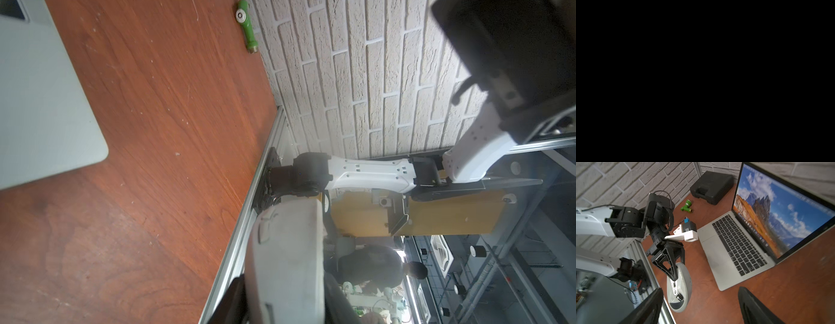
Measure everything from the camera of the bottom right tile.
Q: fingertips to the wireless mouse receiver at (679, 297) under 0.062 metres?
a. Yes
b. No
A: b.
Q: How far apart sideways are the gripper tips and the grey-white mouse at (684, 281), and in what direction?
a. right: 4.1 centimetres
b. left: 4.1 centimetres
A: b.
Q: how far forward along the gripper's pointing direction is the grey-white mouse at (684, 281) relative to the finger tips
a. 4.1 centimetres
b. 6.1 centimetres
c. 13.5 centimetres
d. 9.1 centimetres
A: d.
